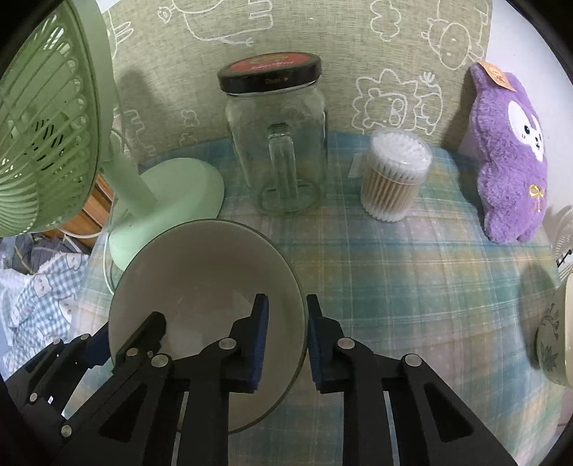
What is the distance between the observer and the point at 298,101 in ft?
0.375

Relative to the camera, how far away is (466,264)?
0.540ft

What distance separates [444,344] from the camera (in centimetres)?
13.4

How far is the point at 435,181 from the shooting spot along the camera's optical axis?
219 mm

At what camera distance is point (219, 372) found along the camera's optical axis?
0.061m

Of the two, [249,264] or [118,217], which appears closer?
[249,264]

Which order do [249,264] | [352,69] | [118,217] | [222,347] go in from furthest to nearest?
[118,217] → [352,69] → [249,264] → [222,347]

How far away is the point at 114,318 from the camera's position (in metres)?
0.107

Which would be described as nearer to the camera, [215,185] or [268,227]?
[268,227]

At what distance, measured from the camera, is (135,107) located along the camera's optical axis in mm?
217

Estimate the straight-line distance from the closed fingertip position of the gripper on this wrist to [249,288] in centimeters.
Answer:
3.1

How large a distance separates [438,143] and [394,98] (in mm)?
102

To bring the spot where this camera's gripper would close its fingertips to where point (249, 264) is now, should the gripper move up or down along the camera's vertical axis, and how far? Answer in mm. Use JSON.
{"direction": "up", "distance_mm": 25}

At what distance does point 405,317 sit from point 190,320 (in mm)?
169

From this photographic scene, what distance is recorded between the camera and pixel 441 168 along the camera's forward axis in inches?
8.97

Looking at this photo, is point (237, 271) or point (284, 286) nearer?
point (284, 286)

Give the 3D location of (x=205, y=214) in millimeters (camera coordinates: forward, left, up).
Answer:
(216, 81, 31)

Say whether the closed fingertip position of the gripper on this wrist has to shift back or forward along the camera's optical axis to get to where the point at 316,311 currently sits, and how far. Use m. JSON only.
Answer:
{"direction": "back", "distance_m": 0.029}

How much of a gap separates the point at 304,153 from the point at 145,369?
0.144 meters

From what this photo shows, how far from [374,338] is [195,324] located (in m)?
0.137

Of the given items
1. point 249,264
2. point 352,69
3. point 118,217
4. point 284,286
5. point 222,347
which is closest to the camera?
point 222,347

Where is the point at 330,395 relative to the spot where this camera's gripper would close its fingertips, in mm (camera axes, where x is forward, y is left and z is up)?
(2, -32, -72)

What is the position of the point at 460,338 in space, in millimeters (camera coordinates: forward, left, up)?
(133, -152, -80)

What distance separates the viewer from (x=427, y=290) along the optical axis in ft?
0.525

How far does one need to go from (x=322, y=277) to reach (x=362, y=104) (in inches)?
8.34

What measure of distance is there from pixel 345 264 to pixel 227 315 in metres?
0.105

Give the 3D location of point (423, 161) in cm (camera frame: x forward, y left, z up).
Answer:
(14.2, -11.1, 6.7)
